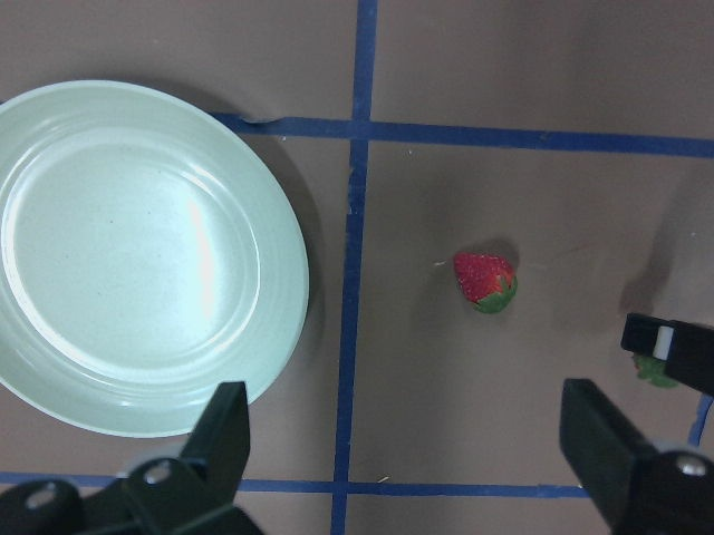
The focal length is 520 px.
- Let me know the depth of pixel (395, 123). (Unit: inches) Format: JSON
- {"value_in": 10.9}
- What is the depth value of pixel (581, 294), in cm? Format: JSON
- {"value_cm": 31.4}
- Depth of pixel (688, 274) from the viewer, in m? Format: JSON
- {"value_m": 0.312}
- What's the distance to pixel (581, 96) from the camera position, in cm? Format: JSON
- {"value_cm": 27.6}
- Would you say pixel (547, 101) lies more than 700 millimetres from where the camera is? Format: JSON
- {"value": false}
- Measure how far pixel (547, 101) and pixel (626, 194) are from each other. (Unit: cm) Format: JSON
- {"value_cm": 7.1}
